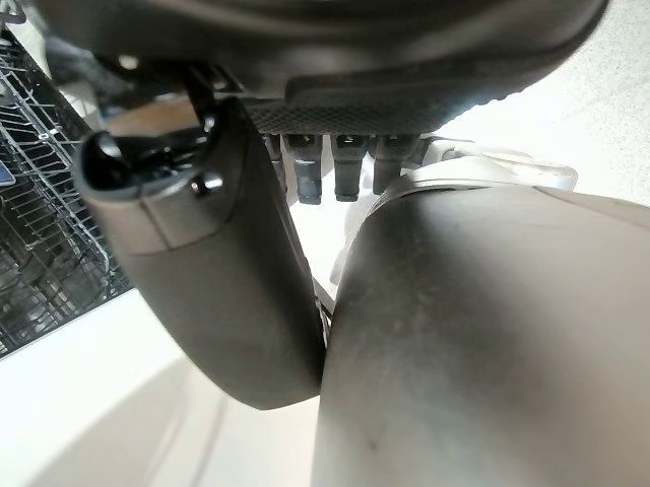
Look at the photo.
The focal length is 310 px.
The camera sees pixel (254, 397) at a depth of 78 mm.
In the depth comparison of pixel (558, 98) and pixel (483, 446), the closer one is pixel (483, 446).
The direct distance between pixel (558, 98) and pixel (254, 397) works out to 703 mm.
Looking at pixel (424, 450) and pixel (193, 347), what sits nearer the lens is pixel (424, 450).
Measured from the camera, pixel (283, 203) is 65 mm away.
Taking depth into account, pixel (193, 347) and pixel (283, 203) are 38 mm apart.
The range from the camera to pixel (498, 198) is 91 mm.
